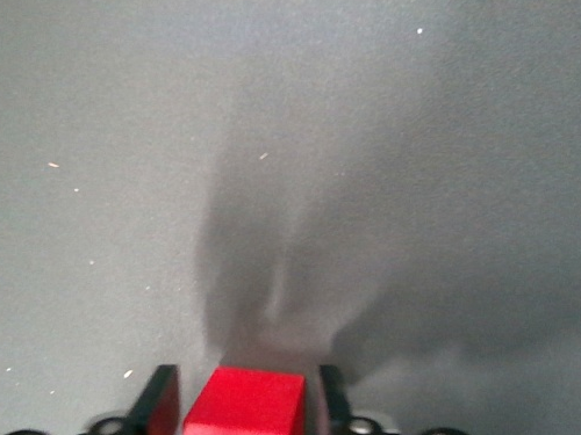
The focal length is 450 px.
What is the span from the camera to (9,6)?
0.517 feet

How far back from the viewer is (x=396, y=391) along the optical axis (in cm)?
16.2

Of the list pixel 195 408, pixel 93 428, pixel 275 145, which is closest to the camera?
pixel 93 428

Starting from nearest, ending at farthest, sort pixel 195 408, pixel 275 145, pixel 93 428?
pixel 93 428, pixel 195 408, pixel 275 145

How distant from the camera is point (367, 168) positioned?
15.0cm

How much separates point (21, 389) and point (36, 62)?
0.14 metres

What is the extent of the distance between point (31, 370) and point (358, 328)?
14.1 centimetres

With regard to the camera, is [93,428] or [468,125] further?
[468,125]

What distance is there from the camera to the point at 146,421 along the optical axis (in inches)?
4.69

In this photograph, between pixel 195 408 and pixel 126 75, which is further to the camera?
pixel 126 75

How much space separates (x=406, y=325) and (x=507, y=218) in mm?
48

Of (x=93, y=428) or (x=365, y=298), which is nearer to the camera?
(x=93, y=428)

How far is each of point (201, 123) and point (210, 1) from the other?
0.04m

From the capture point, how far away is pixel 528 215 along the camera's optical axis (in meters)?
0.15

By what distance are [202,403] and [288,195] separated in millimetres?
73

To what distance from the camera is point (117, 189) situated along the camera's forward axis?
164mm

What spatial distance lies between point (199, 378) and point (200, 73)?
0.376 ft

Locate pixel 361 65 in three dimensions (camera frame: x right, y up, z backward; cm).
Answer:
(2.2, 4.8, -14.5)

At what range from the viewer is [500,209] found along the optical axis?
147mm

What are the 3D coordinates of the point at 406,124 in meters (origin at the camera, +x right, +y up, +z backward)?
(0.036, 0.029, -0.146)

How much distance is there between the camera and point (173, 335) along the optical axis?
0.17 metres

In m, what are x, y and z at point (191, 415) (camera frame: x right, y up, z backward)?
(-0.029, -0.059, -0.128)

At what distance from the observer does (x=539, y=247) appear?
0.15m
